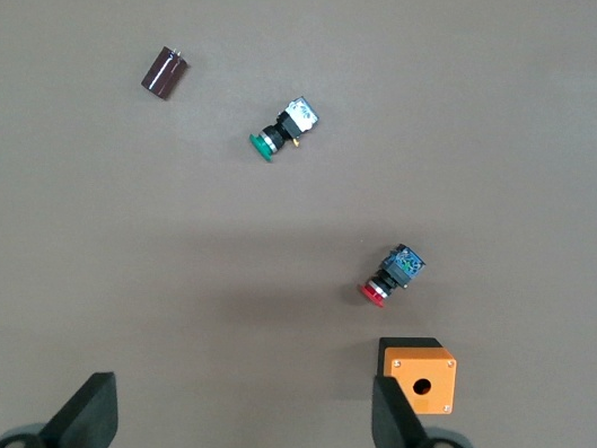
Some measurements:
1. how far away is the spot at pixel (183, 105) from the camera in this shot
51.4 centimetres
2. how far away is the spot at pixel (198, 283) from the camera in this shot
54.9 centimetres
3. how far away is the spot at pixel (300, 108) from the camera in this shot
49.8 centimetres
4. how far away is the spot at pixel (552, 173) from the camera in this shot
55.1 centimetres
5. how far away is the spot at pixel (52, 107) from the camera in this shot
50.5 centimetres
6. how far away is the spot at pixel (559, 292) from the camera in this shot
57.6 centimetres
